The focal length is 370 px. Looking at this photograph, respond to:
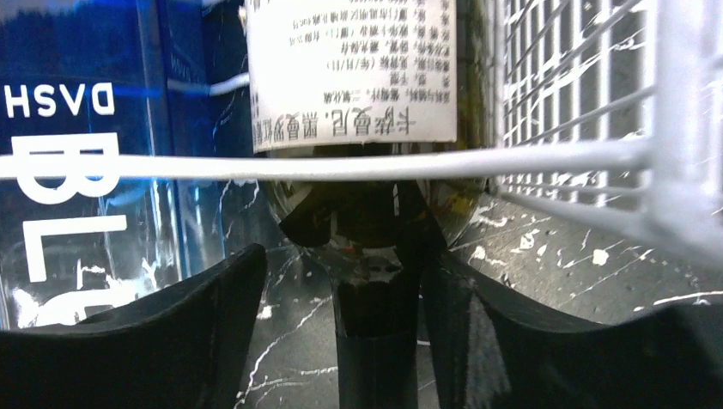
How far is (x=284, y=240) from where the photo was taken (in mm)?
179

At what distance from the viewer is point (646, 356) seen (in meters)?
0.039

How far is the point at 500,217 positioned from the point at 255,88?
11.2 cm

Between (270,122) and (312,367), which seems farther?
(312,367)

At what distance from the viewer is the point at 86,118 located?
0.363ft

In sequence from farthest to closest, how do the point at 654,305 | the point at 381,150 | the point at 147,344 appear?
the point at 654,305
the point at 381,150
the point at 147,344

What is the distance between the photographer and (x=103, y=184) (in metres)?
0.113

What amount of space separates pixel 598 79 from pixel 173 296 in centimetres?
17.1

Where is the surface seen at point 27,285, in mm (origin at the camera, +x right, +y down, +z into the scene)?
(-103, 25, 114)

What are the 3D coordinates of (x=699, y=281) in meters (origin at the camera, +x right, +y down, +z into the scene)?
(0.137, 0.031, 0.148)

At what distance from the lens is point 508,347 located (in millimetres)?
65

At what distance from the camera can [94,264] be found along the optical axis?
11.4 centimetres

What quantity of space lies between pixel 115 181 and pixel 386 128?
0.086 metres

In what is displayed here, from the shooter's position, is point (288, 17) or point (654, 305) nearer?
point (288, 17)

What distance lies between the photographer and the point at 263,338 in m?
0.184

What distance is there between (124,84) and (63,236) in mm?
50

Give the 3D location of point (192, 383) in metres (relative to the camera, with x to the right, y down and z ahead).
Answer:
(-0.038, 0.040, 0.082)

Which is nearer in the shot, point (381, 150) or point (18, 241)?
point (381, 150)

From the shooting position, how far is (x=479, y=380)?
0.261ft

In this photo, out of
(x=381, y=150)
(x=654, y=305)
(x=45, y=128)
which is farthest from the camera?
(x=654, y=305)

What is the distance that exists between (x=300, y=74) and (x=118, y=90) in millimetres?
63

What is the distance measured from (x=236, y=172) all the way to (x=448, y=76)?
0.055 meters

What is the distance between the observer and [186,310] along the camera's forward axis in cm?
8.1
